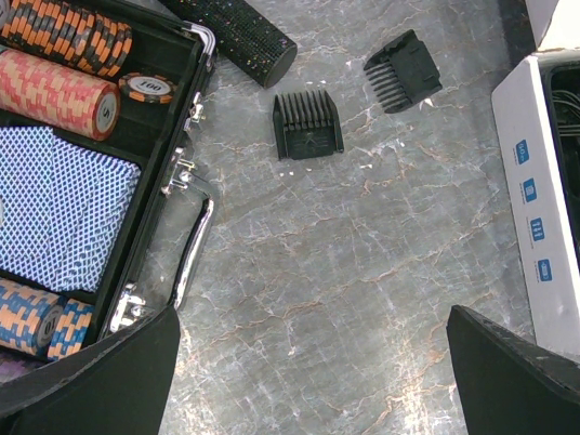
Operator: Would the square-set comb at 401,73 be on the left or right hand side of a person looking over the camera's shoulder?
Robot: Right.
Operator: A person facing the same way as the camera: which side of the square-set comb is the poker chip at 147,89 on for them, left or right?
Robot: Left.
